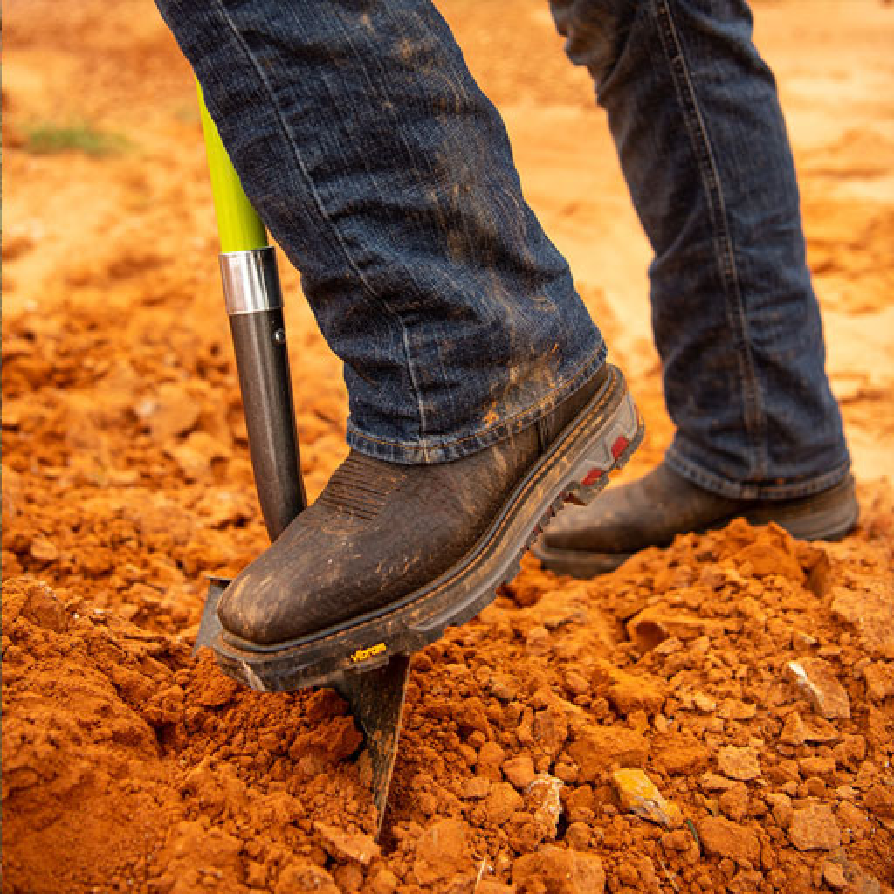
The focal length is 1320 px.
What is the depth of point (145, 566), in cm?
103.2
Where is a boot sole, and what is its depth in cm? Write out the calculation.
Position in the image: (467, 577)
Opposite edges: (254, 688), (641, 423)
Apparent size = √((641 - 254)² + (688 - 423)²) = 469 px
True size ≈ 28.5 cm
Distance from the camera = focal length · true size / apparent size = 1320 · 28.5 / 469 = 80.2 cm
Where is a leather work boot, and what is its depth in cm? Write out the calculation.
Position in the image: (412, 543)
Opposite edges: (220, 662), (636, 411)
Apparent size = √((636 - 220)² + (662 - 411)²) = 486 px
True size ≈ 29.3 cm
Distance from the camera = focal length · true size / apparent size = 1320 · 29.3 / 486 = 79.6 cm
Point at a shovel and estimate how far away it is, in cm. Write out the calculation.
Position in the image: (280, 444)
Opposite edges: (201, 93), (379, 826)
Apparent size = √((379 - 201)² + (826 - 93)²) = 754 px
True size ≈ 46.9 cm
Distance from the camera = focal length · true size / apparent size = 1320 · 46.9 / 754 = 82.1 cm
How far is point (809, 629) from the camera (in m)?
0.91
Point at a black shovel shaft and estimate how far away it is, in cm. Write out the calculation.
Position in the image: (266, 383)
Opposite edges: (248, 250), (283, 529)
Apparent size = √((283 - 248)² + (529 - 250)²) = 281 px
True size ≈ 17.6 cm
Distance from the camera = focal length · true size / apparent size = 1320 · 17.6 / 281 = 82.7 cm
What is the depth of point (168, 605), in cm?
95.1
